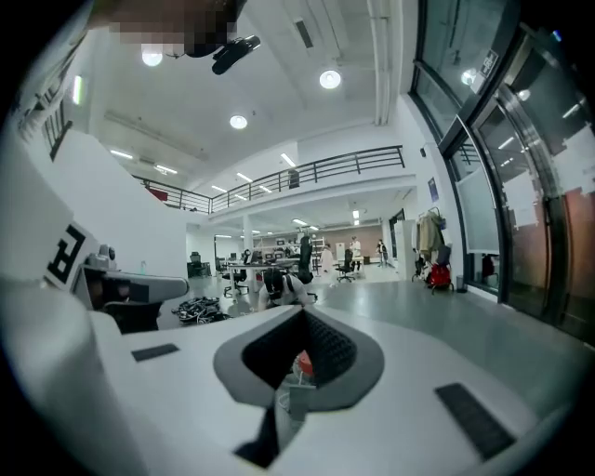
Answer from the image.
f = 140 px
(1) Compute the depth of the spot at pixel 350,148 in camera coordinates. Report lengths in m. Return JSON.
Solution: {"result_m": 3.96}
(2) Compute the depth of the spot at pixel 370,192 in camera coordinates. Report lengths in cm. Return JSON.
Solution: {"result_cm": 363}
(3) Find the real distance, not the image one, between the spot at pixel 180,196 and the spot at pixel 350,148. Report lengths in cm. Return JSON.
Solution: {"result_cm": 706}
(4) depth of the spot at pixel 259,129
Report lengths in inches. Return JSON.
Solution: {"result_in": 180}
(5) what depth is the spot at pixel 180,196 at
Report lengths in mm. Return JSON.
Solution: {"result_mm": 4911}
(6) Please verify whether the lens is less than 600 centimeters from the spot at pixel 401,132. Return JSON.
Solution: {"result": true}
